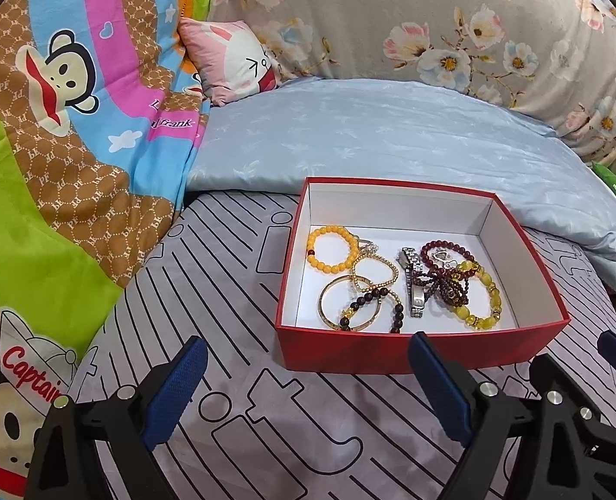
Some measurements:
the silver watch seen at <414, 282> depth (from camera) = 238 millimetres
the folded light-blue quilt seen at <392, 131> depth (from camera) = 477 millimetres
the red box seen at <392, 353> depth (from camera) = 153 millimetres
the small pink pillow seen at <232, 62> depth (from camera) = 660 millimetres
the point at <308, 150> depth (from camera) = 396 millimetres
the point at <189, 106> depth (from camera) = 497 millimetres
sensor-to-point at <497, 122> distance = 647 millimetres
